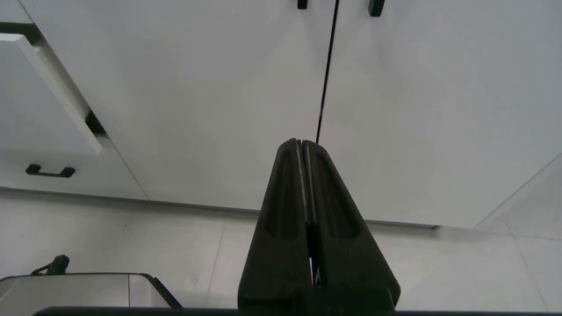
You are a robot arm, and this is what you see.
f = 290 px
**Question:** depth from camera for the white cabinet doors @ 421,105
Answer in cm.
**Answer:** 42.4 centimeters.

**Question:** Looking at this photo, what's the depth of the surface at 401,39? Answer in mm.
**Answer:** 351 millimeters.

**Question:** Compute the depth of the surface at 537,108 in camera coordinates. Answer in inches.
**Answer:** 16.1 inches.

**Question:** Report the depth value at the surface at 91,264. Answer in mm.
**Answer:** 696 millimeters.

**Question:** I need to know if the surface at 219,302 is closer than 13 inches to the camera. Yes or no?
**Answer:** No.

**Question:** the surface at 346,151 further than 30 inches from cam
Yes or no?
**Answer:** No.

